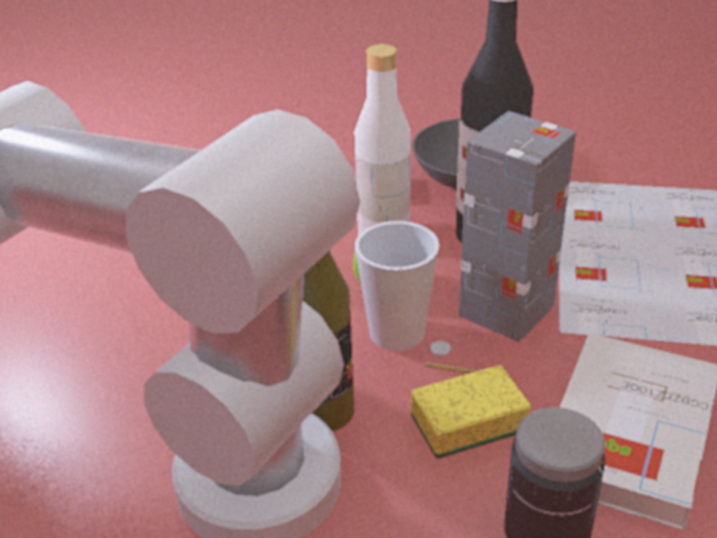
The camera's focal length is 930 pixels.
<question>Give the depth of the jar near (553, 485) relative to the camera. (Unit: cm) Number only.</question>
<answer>66.7</answer>
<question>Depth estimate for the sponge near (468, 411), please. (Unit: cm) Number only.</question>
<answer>81.5</answer>
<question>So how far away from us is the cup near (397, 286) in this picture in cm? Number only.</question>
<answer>87.2</answer>
